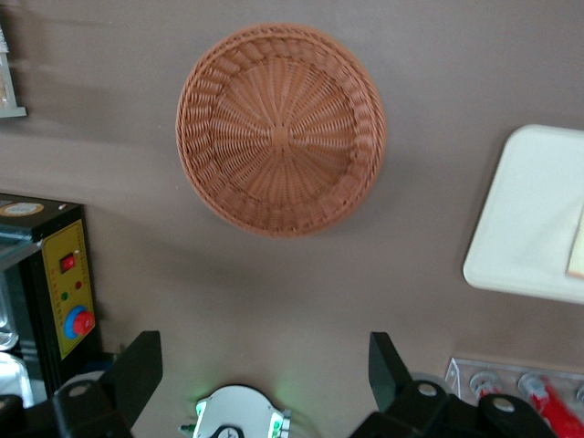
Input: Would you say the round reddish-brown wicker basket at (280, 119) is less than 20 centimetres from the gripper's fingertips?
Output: No
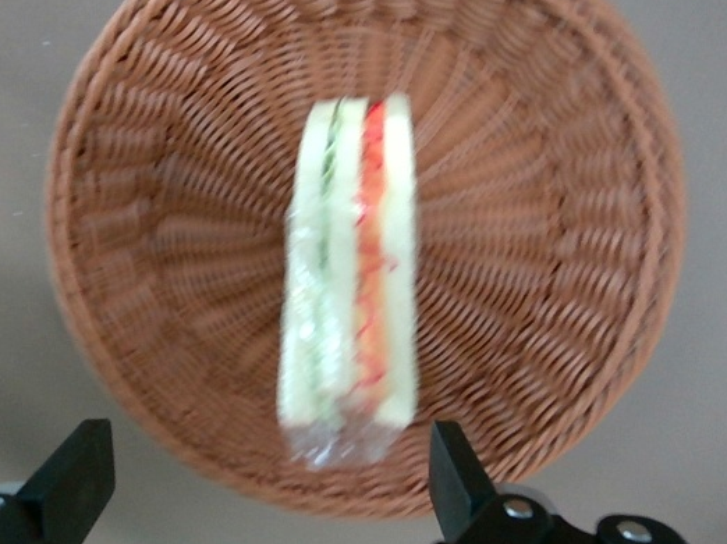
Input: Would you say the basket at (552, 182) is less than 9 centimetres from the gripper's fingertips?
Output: No
